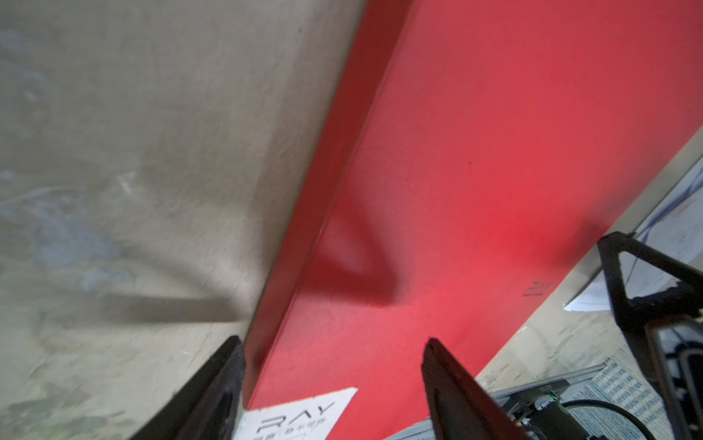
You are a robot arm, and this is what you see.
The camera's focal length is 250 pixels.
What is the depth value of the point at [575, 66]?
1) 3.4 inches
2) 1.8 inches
1

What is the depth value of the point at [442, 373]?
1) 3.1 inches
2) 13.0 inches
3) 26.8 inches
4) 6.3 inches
1

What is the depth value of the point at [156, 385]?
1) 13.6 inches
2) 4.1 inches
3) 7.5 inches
2

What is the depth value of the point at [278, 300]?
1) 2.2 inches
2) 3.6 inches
2

